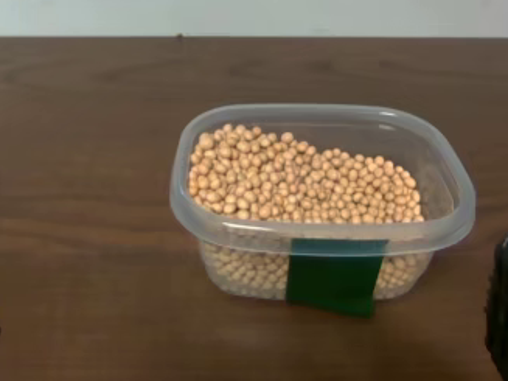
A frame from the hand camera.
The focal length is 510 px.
if the gripper shifts left, is it moving toward the green label?
A. No
B. Yes
A
Suppose the gripper extends 4 inches forward. Do the fingertips end up beyond the point level with the green label?
A. Yes
B. No
B
